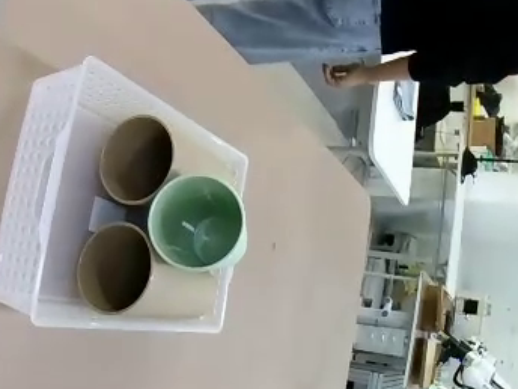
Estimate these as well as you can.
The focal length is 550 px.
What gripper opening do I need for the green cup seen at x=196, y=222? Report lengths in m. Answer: approximately 0.087 metres
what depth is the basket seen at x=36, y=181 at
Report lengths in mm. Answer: approximately 410 millimetres
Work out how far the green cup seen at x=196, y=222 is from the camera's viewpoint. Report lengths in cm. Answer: approximately 52.1 centimetres
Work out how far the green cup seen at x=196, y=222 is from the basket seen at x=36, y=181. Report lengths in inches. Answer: approximately 6.4 inches
